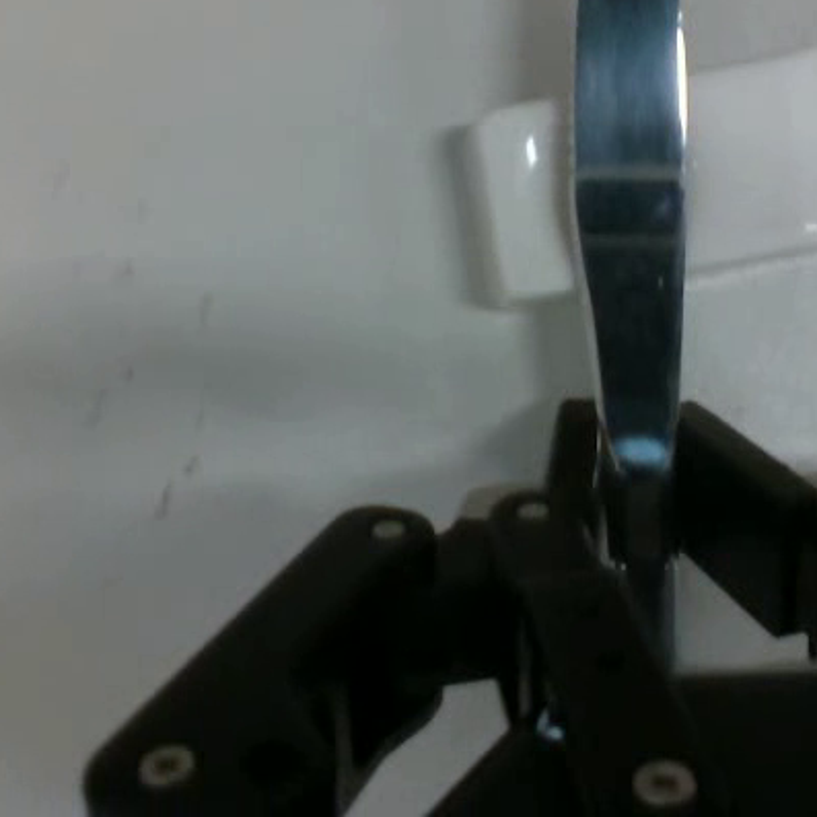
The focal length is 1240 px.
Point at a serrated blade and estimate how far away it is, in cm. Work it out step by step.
Pixel: (628, 105)
Edges: (573, 194), (682, 194)
Span in the image = 682 - 573 = 109 px
Actual span ≈ 1.3 cm
Depth = focal length · actual span / span in the image = 1240 · 1.3 / 109 = 14.8 cm
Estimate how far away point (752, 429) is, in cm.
19.7
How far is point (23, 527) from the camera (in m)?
0.203
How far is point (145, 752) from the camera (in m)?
0.106
